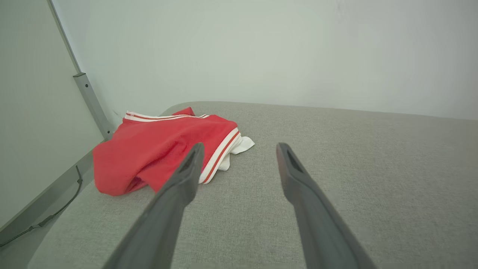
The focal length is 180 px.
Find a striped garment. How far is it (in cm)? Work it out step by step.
Pixel: (160, 149)
Opposite edges: (93, 157), (251, 140)
Apparent size = sqrt((251 - 93)^2 + (157 - 140)^2) = 159 px
Real size: about 23.7 cm
Depth = focal length * real size / apparent size = 180 * 23.7 / 159 = 26.8 cm
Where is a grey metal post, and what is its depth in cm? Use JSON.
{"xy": [91, 101], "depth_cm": 69.5}
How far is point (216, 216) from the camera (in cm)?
22.3
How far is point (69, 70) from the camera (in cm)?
62.3
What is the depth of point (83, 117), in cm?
68.9
